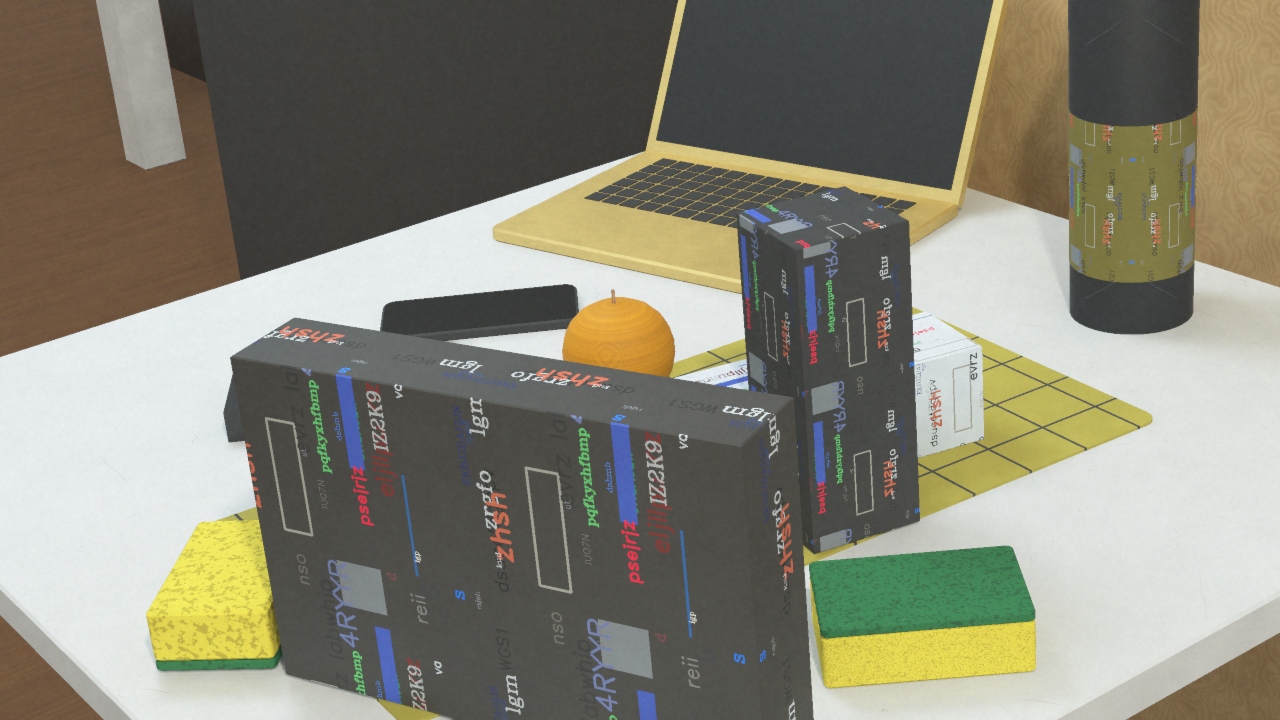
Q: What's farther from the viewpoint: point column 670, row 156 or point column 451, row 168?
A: point column 451, row 168
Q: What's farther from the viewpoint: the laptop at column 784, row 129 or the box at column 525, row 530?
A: laptop
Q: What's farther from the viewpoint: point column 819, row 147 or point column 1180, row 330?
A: point column 819, row 147
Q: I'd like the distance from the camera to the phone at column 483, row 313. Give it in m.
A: 1.66
